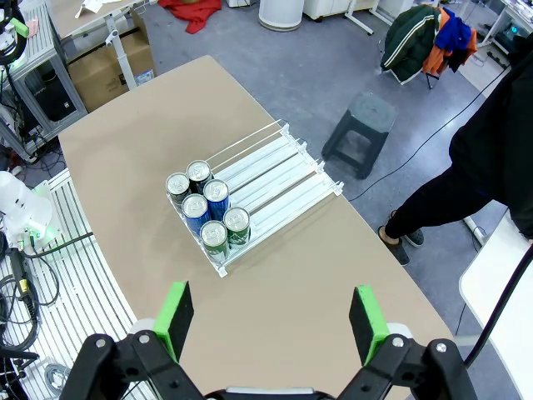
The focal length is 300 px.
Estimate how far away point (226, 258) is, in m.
0.654
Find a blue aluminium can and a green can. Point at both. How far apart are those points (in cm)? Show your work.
Blue aluminium can: at (215, 189), depth ≈ 59.7 cm
Green can: at (236, 217), depth ≈ 57.7 cm
Difference across the image ≈ 7.0 cm
Depth difference = 59.7 − 57.7 = 2.0 cm
Distance = √(difference across the image² + depth difference²) = √(7.0² + 2.0²) = 7.3 cm
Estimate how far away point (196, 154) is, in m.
0.792
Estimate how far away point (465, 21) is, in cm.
306.0
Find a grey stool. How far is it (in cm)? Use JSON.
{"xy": [369, 117], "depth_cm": 151.2}
